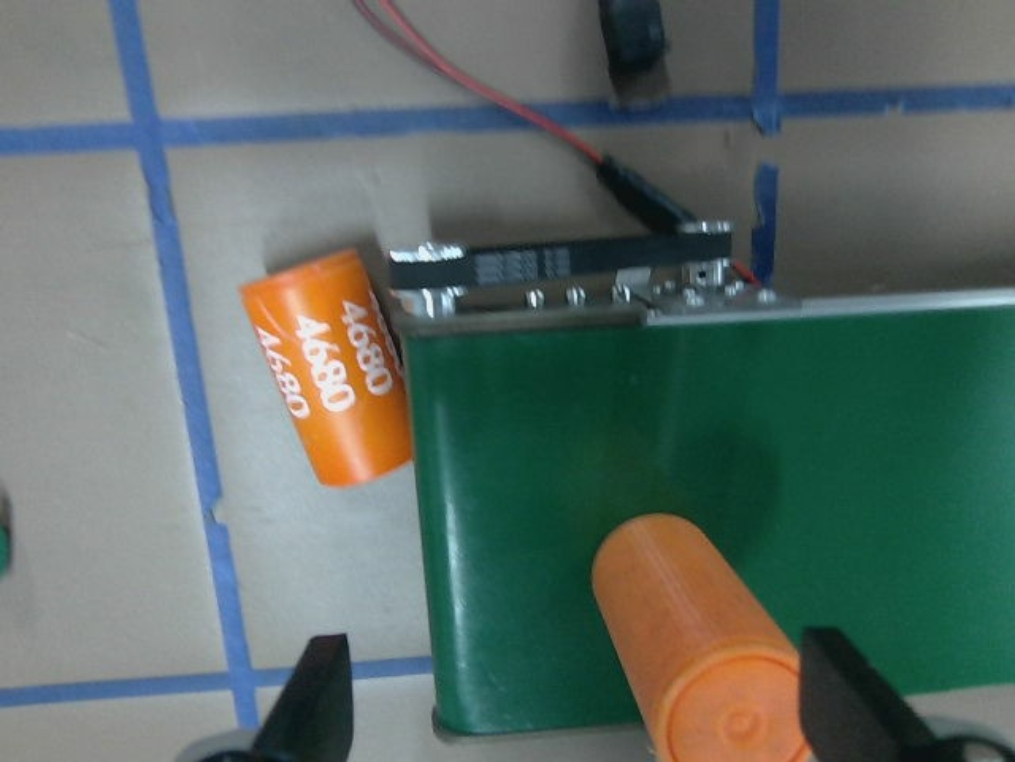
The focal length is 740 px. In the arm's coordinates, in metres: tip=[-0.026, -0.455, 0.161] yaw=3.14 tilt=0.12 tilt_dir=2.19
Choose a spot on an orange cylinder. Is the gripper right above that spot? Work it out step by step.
Orange cylinder: at (709, 665)
Spot straight below the gripper: (529, 494)
Offset right in the picture ≈ 0.041 m
Offset up in the picture ≈ -0.025 m
Picture right, in the arm's axes = (cos(yaw), sin(yaw)) = (cos(3.14), sin(3.14)) = (-1.000, 0.002)
Picture up, in the arm's axes = (-sin(yaw), cos(yaw)) = (-0.002, -1.000)
Move = offset right · picture right + offset up · picture up = 0.041 · (-1.000, 0.002) + (-0.025) · (-0.002, -1.000) = (-0.041, 0.025) m
New position = tip + move = (-0.026, -0.455) + (-0.041, 0.025) = (-0.067, -0.430) m
Length of the move = √((-0.041)² + 0.025²) = 0.048 m
Lined up (within 0.02 m)? 0.048 ≥ 0.02, so no
